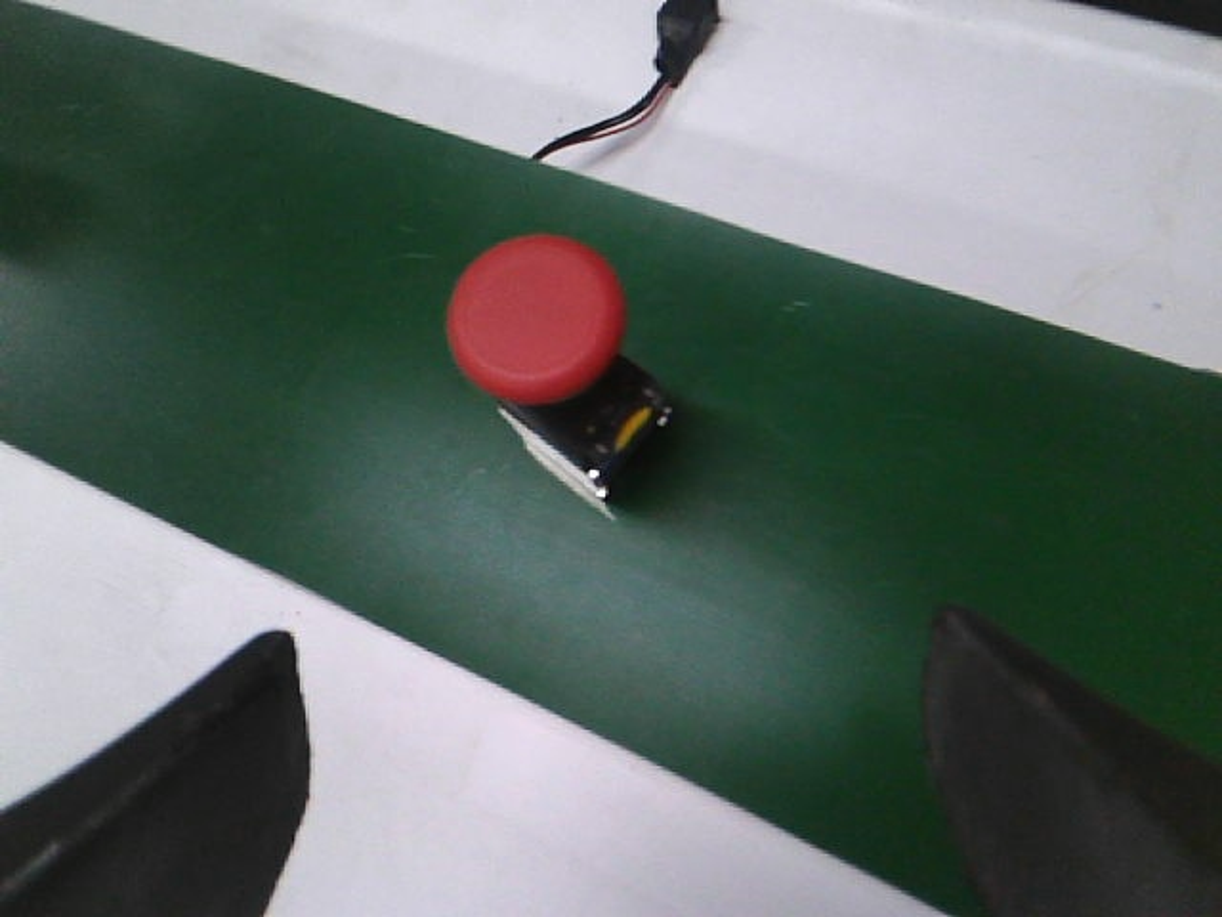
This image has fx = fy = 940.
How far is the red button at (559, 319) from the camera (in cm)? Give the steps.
Physical size ≈ 3.4 cm
Edges: (447, 319), (625, 319)
Apparent size = 625 − 447 = 178 px
Distance from the camera = focal length × physical size ÷ apparent size = 940 × 3.4 ÷ 178 = 18.0 cm
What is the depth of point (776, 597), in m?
0.241
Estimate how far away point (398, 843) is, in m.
0.299
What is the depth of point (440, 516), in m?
0.261
